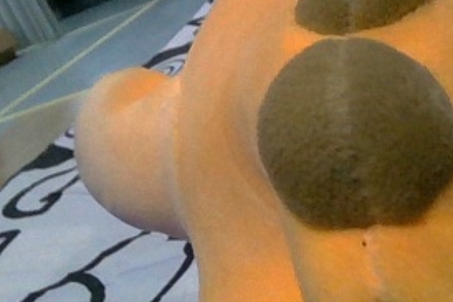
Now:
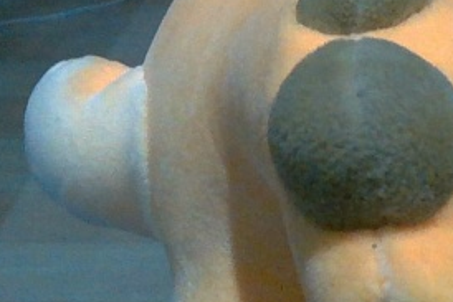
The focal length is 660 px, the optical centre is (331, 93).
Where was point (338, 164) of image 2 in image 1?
moved
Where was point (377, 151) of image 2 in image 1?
moved
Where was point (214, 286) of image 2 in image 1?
moved
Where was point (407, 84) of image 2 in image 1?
moved
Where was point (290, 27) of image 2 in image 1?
moved
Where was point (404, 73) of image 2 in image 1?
moved
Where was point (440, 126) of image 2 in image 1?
moved
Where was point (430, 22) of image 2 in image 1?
moved
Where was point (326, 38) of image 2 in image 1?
moved
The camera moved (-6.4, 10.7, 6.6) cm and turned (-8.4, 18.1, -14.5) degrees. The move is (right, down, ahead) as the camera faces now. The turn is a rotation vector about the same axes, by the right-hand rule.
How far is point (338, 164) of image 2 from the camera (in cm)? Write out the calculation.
Same point in image 1: it moved, so can't triangulate
Depth by eye ≈ 6.4 cm
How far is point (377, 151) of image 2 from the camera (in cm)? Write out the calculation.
Same point in image 1: it moved, so can't triangulate
Depth by eye ≈ 6.4 cm
